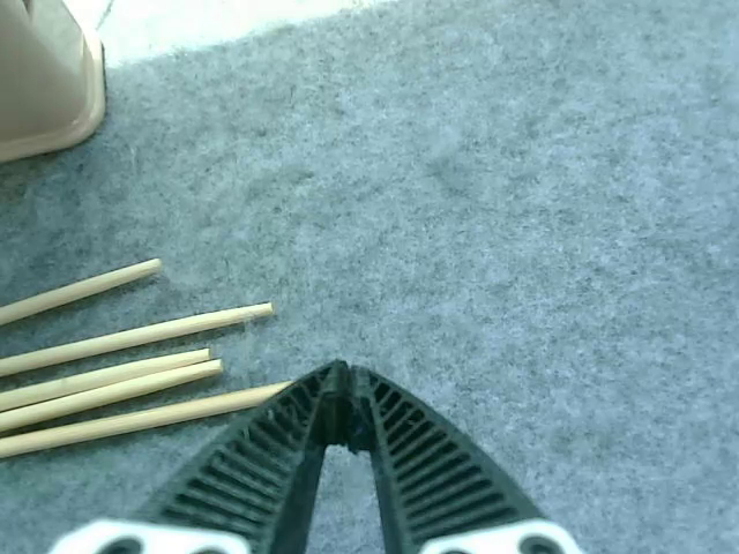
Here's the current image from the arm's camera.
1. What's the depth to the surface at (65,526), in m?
0.153 m
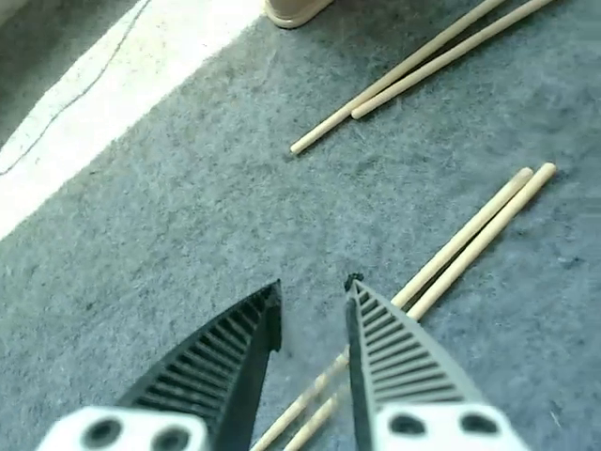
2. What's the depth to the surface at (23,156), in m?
0.335 m
